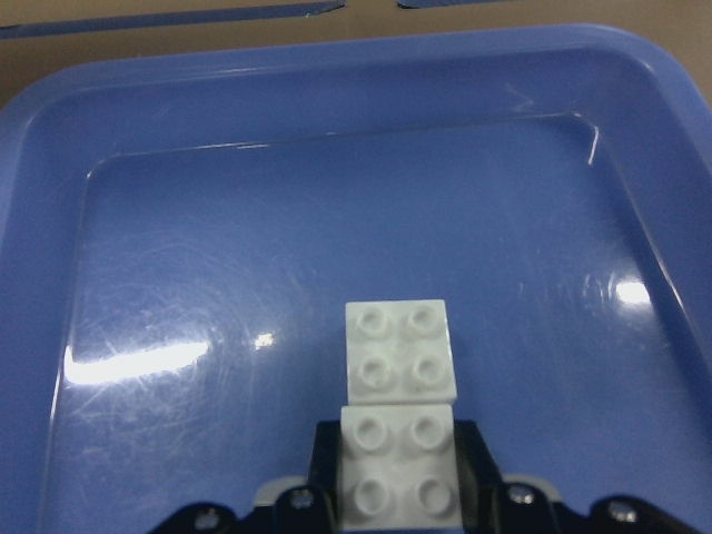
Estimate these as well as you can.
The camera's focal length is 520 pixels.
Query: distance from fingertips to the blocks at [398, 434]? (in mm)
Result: Roughly 20 millimetres.
